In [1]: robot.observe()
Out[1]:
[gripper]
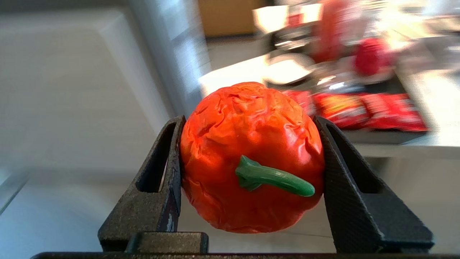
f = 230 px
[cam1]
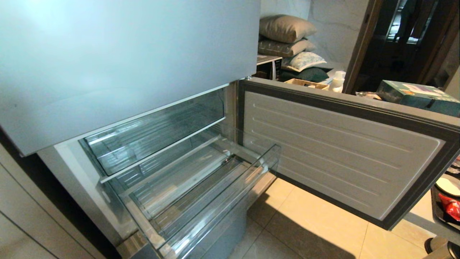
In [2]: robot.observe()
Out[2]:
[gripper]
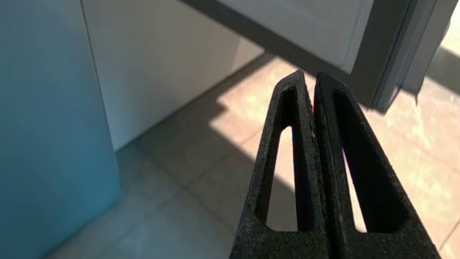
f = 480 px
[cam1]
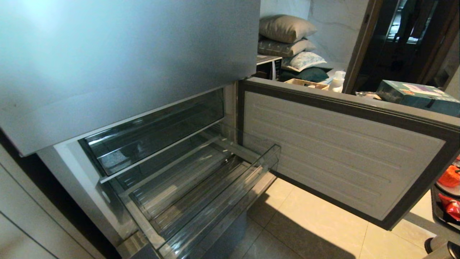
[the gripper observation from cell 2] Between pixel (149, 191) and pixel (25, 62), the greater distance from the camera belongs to pixel (149, 191).
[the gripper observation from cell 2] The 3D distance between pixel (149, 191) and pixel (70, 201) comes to 24.0 centimetres.
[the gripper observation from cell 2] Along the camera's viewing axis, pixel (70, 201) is 113.5 centimetres out.
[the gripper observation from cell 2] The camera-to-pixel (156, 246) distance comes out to 122.6 centimetres.
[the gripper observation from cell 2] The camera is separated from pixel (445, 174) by 143.2 centimetres.
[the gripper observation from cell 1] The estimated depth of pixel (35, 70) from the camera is 28.5 centimetres.
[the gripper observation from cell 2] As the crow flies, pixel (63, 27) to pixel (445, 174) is 115.8 centimetres.
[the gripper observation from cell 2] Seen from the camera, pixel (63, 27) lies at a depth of 82.9 centimetres.
